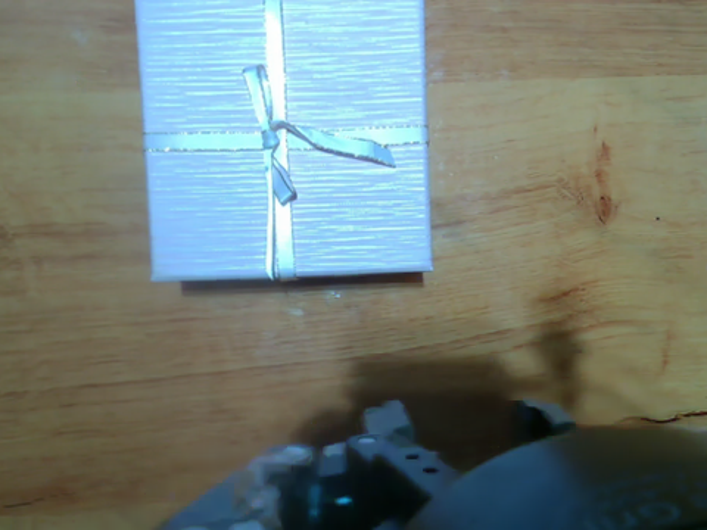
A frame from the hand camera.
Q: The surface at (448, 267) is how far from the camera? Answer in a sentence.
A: It's roughly 431 millimeters from the lens.
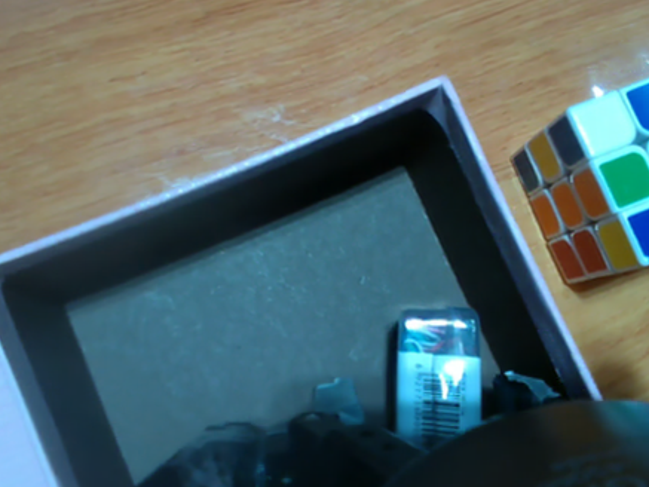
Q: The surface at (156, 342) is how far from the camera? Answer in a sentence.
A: It's roughly 249 millimeters from the lens.
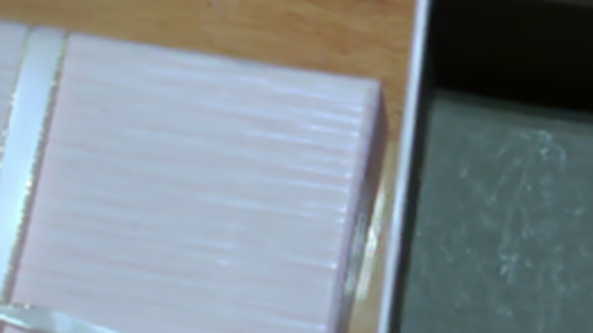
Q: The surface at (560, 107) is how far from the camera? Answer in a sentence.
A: It's roughly 267 millimeters from the lens.
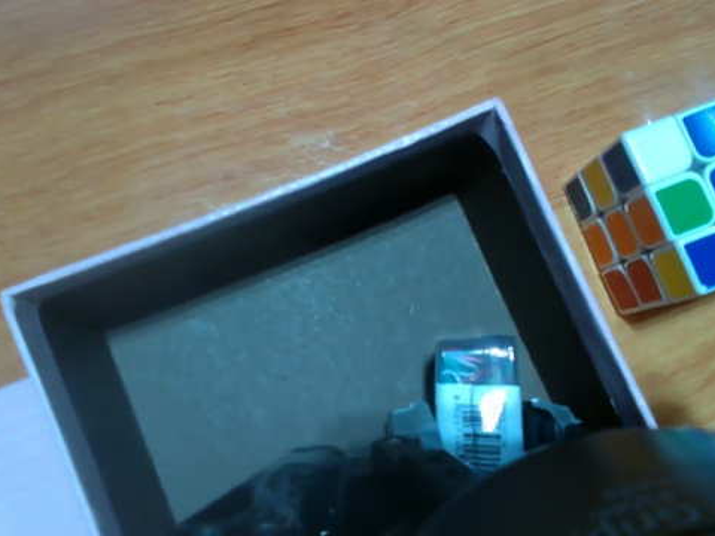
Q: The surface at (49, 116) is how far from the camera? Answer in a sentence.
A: It's roughly 260 millimeters from the lens.
